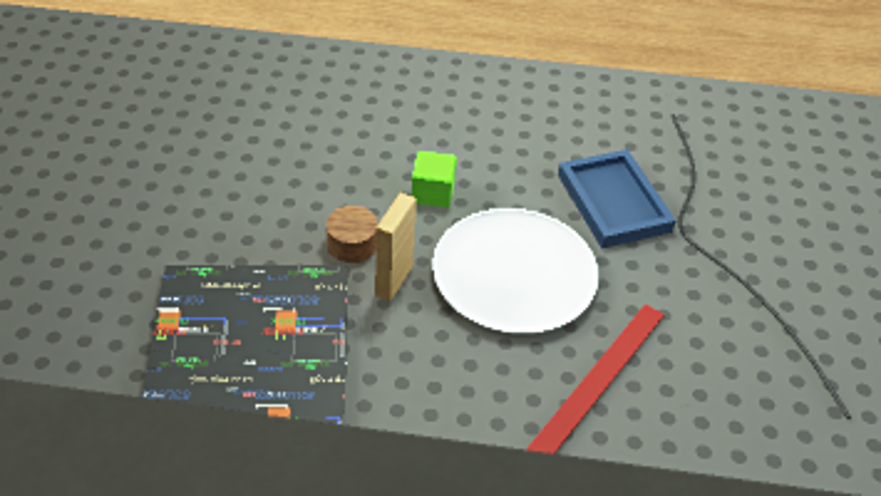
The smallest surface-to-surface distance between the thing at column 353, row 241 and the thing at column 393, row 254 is 2.1 cm.
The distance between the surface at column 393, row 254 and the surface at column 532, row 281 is 12.6 cm.
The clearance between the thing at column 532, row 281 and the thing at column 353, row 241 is 4.9 cm.
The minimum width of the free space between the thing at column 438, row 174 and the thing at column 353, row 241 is 4.8 cm.
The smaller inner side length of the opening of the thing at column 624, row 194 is 5.2 cm.
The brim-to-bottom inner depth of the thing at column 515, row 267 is 0.8 cm.
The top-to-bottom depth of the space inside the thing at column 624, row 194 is 0.8 cm.
